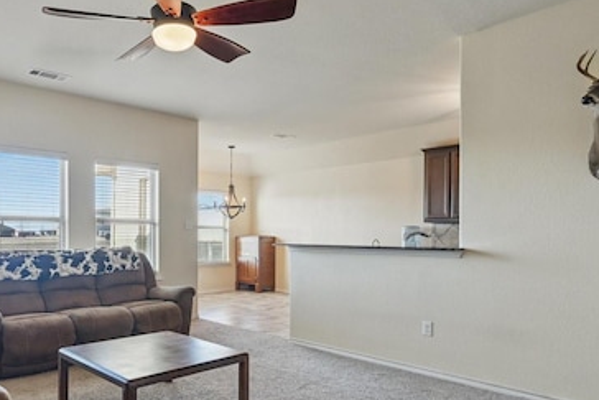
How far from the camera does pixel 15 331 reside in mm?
3290

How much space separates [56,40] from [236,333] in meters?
3.45

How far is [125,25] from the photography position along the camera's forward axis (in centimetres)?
352

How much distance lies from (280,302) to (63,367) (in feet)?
17.6

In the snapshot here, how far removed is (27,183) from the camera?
4728mm

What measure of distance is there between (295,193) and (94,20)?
6.00m

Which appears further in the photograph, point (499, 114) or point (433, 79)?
point (433, 79)

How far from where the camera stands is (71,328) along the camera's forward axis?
3.62 metres

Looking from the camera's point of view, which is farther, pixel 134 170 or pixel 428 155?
pixel 428 155

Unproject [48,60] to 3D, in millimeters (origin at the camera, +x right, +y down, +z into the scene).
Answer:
(-2261, -1261, 4081)

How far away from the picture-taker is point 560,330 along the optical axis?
353 centimetres

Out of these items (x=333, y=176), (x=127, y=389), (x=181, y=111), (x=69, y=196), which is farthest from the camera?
(x=333, y=176)

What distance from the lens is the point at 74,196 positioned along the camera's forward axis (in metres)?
5.11

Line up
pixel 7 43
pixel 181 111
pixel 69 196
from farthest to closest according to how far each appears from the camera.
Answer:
pixel 181 111 → pixel 69 196 → pixel 7 43

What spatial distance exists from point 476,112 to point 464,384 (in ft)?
6.82

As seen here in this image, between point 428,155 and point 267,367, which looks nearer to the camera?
point 267,367

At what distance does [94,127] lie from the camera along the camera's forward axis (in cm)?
533

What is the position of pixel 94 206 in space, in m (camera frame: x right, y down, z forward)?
(-2.41, 0.07, 5.29)

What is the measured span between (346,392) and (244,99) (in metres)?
3.41

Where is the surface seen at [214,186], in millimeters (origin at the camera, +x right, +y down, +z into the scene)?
(-1685, -245, 9177)

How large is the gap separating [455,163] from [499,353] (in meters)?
3.24

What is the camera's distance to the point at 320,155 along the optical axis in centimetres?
858

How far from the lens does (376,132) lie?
25.0 feet
